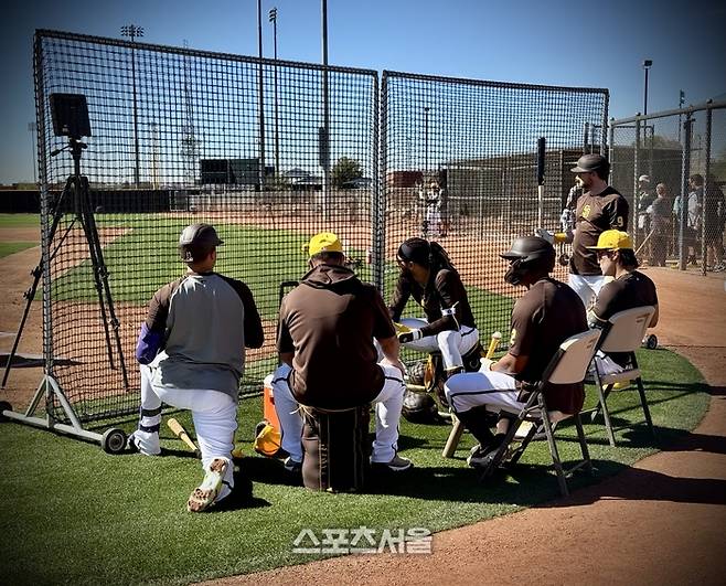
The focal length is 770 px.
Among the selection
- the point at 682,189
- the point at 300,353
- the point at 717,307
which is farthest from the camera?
the point at 682,189

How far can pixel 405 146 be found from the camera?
8.58 metres

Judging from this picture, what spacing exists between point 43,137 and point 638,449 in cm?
547

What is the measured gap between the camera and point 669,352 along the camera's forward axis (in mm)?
9680

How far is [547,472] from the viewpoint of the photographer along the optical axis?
5.70 metres

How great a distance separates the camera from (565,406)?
5.32m

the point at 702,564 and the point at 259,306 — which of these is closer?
the point at 702,564

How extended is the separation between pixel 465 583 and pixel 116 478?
108 inches

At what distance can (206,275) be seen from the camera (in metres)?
5.36

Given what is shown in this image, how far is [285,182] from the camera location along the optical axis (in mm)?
9000

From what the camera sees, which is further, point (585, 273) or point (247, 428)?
point (585, 273)

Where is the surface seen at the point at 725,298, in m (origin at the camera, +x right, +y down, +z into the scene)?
(6.23, 0.09, 13.21)

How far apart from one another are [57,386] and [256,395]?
2.04 metres

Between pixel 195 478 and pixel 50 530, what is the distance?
3.71 feet

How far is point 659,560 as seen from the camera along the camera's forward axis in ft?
14.1

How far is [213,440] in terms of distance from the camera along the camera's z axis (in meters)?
5.27

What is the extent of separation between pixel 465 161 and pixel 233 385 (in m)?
5.06

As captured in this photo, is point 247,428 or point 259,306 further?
point 259,306

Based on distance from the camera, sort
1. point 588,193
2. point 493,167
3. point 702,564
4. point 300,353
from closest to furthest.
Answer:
1. point 702,564
2. point 300,353
3. point 588,193
4. point 493,167

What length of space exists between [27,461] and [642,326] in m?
4.96

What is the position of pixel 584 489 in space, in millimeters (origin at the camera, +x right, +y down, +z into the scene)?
(1549, 1375, 5383)

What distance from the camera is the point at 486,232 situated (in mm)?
12812

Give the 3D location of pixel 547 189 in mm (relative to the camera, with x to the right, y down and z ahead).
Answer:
(2667, -1497, 11094)
